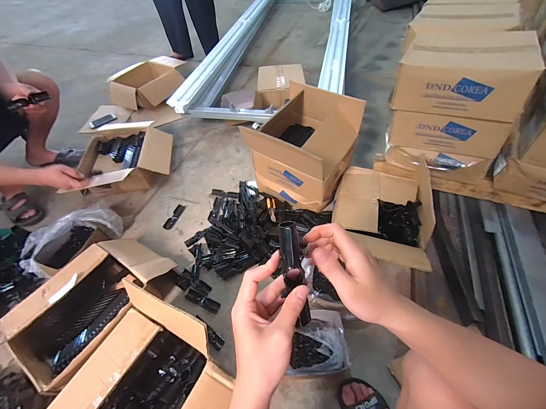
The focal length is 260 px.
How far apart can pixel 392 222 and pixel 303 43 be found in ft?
6.005

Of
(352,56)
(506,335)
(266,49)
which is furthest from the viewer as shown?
(266,49)

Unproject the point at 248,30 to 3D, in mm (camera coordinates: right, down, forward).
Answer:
(-185, -1330, 1949)

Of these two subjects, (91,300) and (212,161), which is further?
(212,161)

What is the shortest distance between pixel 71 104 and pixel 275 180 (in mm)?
1693

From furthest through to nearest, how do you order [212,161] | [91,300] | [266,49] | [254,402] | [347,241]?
[266,49] > [212,161] > [91,300] > [347,241] > [254,402]

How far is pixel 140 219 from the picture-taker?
1.113m

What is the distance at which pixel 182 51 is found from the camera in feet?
6.419

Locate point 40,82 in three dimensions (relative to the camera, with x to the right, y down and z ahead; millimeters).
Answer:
(-986, -521, 1103)

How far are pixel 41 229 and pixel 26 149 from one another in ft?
1.876

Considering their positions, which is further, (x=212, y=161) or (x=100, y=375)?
(x=212, y=161)

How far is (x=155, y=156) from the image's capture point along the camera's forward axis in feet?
3.932

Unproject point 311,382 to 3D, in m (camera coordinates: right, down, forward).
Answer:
(0.108, 0.489, 0.711)

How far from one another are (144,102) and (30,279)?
1.125m

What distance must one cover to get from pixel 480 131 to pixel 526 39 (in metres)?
0.281

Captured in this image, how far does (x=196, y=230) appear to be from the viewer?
1053 mm

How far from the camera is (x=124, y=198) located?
1161 mm

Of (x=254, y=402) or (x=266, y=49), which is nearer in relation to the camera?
(x=254, y=402)

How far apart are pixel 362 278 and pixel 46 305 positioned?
2.858 feet

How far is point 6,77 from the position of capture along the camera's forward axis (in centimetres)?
96.9

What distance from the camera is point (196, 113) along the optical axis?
4.545 ft

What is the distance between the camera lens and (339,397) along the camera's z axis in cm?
68.2

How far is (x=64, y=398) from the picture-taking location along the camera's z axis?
1.966 ft
